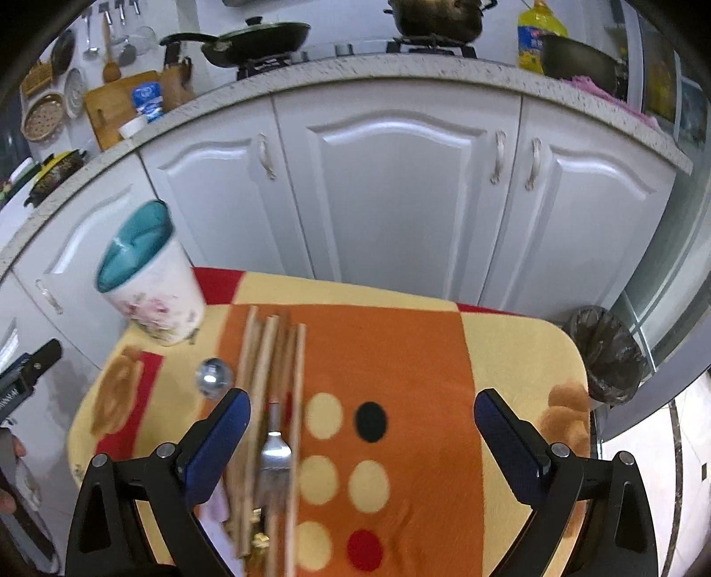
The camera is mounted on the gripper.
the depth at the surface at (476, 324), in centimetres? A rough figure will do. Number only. 26
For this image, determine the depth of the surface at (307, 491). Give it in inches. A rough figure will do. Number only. 7
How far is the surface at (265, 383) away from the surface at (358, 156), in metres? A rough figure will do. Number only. 0.42
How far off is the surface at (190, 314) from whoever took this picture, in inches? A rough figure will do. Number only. 11
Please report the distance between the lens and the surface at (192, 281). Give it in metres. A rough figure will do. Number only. 0.28
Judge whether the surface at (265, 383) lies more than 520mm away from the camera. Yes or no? no
